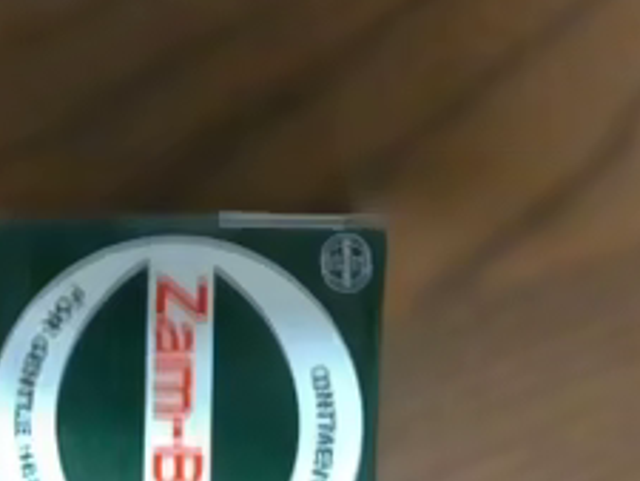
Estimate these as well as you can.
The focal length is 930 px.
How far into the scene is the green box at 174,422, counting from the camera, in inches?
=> Roughly 5.3 in.
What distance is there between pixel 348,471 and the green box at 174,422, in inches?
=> Roughly 1.1 in.
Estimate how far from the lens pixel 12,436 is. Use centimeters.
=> Roughly 13.1 cm.
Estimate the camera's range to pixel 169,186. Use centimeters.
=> Roughly 16.2 cm.
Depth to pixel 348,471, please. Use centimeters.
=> Roughly 13.9 cm.
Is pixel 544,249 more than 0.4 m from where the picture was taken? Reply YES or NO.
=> NO.
